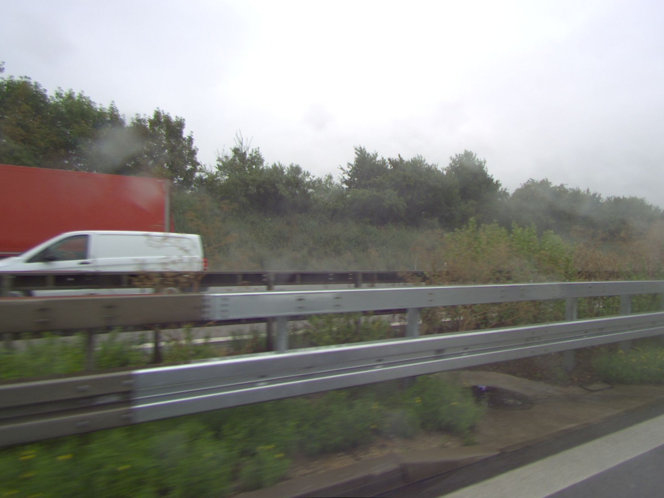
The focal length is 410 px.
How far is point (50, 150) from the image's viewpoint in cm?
2818

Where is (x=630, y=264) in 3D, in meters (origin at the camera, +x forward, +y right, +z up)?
(8.49, 6.36, -0.31)

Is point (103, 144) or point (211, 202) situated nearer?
point (211, 202)

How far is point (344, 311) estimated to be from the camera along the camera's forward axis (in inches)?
148

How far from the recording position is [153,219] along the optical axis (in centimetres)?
1413

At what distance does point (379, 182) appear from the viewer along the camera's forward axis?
3767 cm

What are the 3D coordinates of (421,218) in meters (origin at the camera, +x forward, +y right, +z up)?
(38.50, 8.55, 2.78)

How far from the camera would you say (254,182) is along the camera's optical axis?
3035cm

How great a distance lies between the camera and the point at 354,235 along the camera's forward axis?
103 ft

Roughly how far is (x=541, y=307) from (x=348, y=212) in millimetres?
29352

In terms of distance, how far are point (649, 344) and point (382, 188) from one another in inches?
1352

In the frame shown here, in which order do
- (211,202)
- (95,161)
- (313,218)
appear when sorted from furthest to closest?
(313,218) → (95,161) → (211,202)

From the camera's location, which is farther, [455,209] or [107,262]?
[455,209]

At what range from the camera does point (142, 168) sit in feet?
92.3

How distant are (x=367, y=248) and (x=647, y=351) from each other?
1023 inches

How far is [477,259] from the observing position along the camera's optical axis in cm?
654

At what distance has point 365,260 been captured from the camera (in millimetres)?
30011

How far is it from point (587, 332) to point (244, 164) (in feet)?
107

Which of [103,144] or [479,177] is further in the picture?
[479,177]

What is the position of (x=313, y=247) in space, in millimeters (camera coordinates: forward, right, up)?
(29570, -1338, 98)

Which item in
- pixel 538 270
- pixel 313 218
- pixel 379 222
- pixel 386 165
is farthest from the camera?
pixel 386 165

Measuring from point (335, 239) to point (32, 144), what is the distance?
1994 cm

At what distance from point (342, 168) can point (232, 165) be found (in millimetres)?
11270
